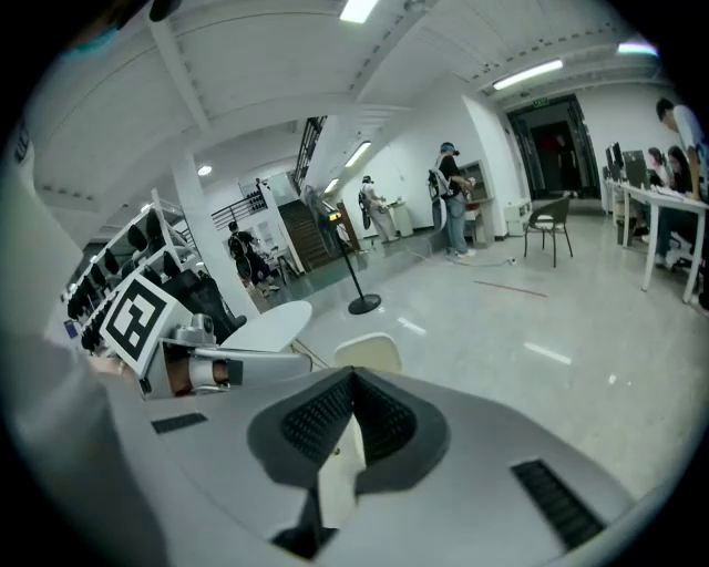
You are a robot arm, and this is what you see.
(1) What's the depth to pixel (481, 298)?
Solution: 126.4 centimetres
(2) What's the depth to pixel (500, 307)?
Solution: 107.6 centimetres
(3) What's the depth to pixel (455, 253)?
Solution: 225.4 centimetres
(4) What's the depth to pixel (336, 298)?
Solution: 221.5 centimetres
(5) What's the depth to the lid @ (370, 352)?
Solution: 43.1 centimetres
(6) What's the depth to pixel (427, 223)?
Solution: 332.9 centimetres
